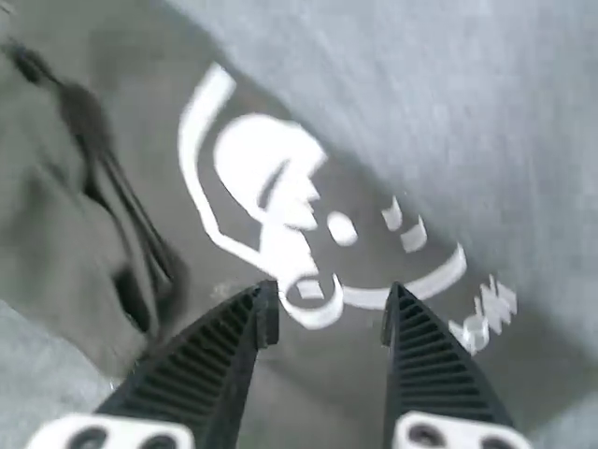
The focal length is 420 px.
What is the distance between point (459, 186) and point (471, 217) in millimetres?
16

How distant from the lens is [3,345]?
0.203 metres

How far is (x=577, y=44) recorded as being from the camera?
0.580 feet

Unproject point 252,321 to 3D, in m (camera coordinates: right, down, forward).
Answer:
(-0.015, 0.026, 0.115)

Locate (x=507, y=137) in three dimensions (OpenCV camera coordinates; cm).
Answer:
(8.8, -3.8, 18.6)

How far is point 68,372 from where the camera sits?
20.9 centimetres

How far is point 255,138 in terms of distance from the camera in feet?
0.591

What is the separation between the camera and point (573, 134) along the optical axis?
0.187 m

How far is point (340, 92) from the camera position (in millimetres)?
177

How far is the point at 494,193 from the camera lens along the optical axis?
19.3 centimetres

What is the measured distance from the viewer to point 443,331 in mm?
106

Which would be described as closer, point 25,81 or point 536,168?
point 25,81

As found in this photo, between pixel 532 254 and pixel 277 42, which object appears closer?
pixel 277 42

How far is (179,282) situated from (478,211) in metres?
0.143

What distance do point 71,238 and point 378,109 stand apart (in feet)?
0.475

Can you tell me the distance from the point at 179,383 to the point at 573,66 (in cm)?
19.4

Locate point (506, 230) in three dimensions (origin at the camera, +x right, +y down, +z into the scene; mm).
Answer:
(93, 3, 199)

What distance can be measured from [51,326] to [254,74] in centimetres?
14.9

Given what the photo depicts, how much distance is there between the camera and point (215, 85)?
0.568 ft

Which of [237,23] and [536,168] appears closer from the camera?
[237,23]

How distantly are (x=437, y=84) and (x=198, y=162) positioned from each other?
0.107 meters
